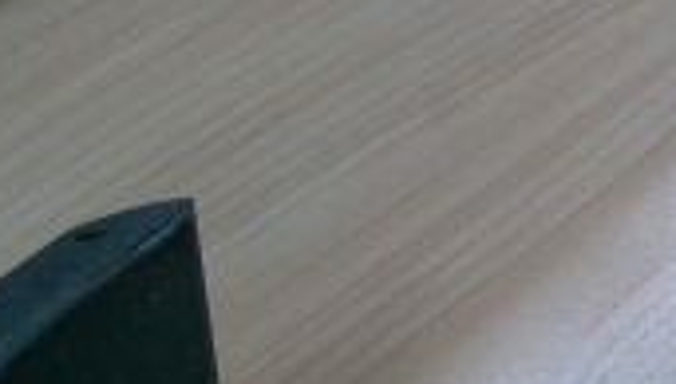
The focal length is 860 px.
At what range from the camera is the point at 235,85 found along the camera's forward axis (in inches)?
7.86

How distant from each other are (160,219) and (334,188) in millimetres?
78

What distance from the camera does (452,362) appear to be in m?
0.135

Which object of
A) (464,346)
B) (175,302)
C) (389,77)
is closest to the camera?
(175,302)

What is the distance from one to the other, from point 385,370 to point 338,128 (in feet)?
0.196

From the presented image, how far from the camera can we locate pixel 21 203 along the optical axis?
0.630 ft

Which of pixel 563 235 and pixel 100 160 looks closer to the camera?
pixel 563 235

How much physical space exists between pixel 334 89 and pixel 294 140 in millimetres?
16

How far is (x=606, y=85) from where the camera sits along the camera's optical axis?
166mm

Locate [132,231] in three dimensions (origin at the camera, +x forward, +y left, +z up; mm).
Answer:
(90, 19, -4)

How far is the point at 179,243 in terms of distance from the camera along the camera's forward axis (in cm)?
9.2

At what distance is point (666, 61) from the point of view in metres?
0.166

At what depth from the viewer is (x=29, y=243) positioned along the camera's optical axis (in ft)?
0.598

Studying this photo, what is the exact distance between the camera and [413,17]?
200 mm

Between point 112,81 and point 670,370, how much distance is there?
5.73 inches

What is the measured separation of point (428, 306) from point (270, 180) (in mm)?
48

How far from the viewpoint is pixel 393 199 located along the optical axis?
163 millimetres

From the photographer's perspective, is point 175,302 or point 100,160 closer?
point 175,302

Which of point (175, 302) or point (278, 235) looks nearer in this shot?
point (175, 302)

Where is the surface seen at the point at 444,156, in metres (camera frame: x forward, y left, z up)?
(0.166, -0.021, 0.007)

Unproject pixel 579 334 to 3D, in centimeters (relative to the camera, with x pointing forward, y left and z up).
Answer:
(13.1, -3.8, -2.3)

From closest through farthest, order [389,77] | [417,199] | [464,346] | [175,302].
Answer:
[175,302] → [464,346] → [417,199] → [389,77]

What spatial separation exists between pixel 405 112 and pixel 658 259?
0.064m
